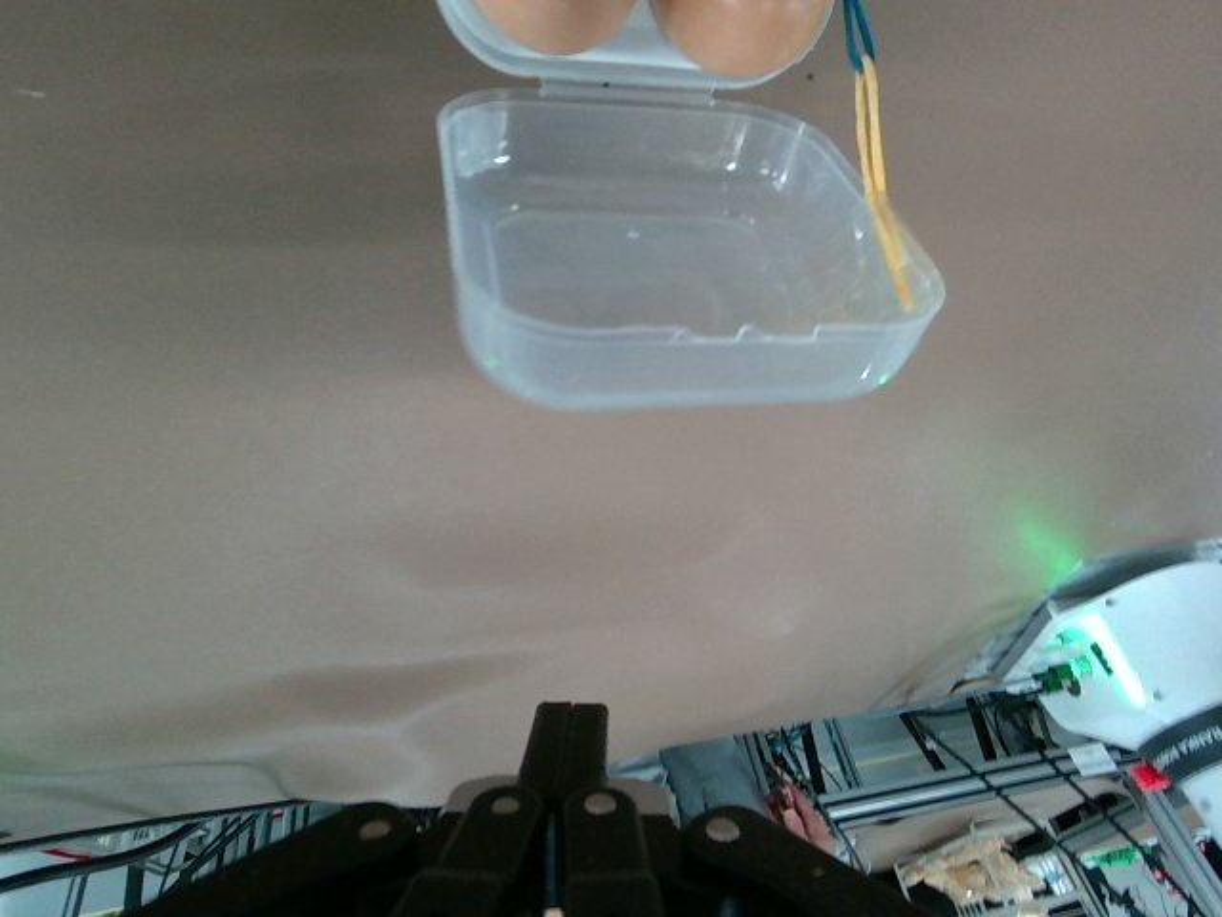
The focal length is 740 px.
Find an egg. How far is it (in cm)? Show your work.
Position in the image: (739, 39)
Edge pixels: (669, 39), (814, 39)
Apparent size = 814 − 669 = 145 px
Physical size ≈ 3.5 cm
Depth = focal length × physical size / apparent size = 740 × 3.5 / 145 = 17.9 cm
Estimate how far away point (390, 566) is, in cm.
39.6
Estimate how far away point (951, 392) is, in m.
0.384
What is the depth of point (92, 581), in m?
0.357
